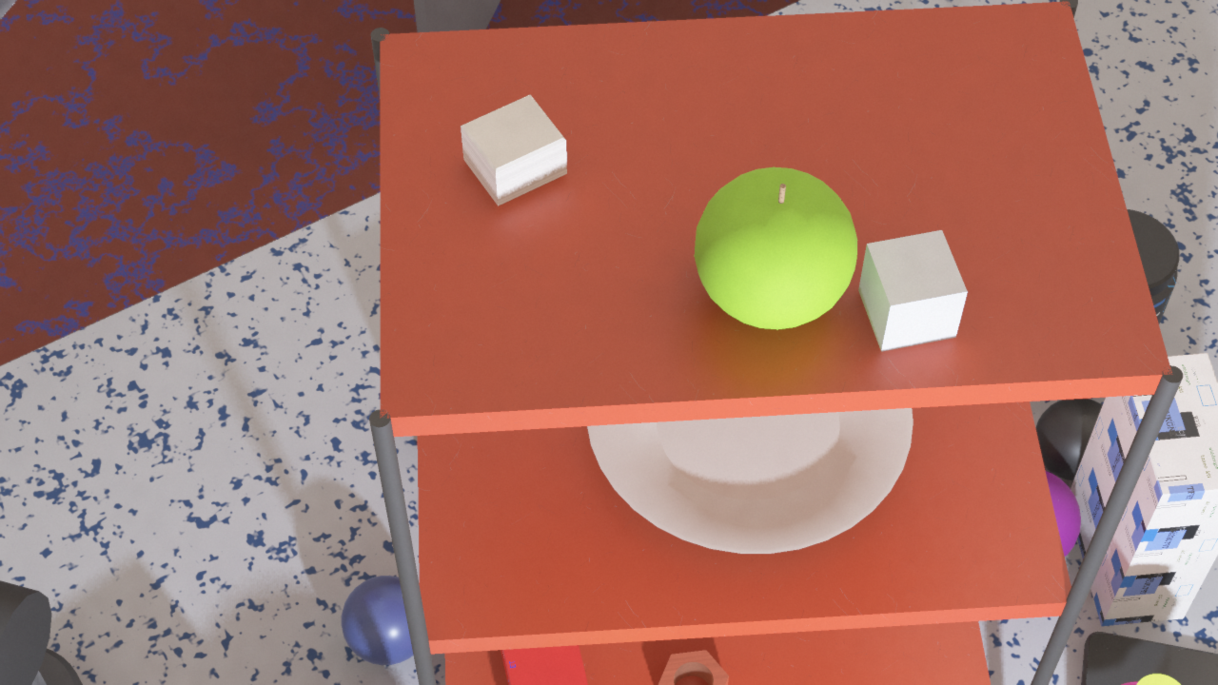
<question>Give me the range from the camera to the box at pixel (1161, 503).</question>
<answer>~113.7 cm.</answer>
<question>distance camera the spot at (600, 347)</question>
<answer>~85.3 cm.</answer>
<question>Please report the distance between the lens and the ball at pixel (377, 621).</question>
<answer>~121.2 cm.</answer>
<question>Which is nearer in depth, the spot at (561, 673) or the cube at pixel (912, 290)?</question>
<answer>The cube at pixel (912, 290).</answer>
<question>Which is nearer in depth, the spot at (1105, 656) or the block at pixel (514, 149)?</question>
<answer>The block at pixel (514, 149).</answer>
